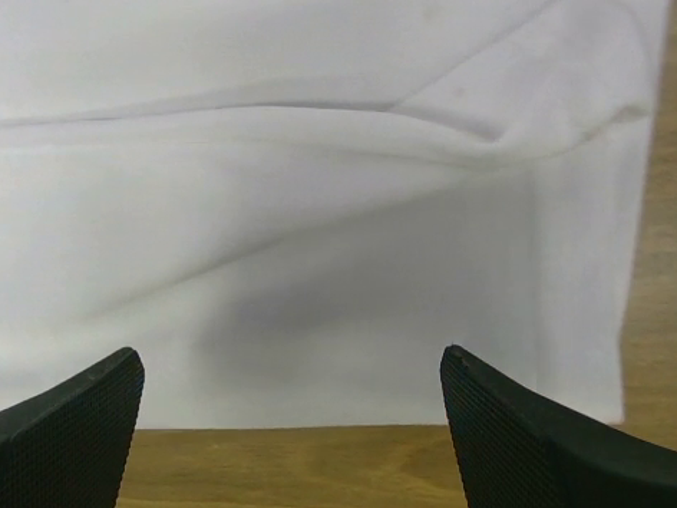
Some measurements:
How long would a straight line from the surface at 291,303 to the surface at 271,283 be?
~0.9 cm
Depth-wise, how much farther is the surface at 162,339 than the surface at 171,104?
~2.6 cm
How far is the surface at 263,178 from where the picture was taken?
~16.6 cm
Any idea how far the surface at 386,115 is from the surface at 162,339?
~10.4 cm
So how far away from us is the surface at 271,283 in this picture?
~17.6 cm
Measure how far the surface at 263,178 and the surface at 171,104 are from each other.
~3.4 cm
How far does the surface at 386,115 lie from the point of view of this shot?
~15.6 cm
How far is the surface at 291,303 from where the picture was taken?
~17.8 cm
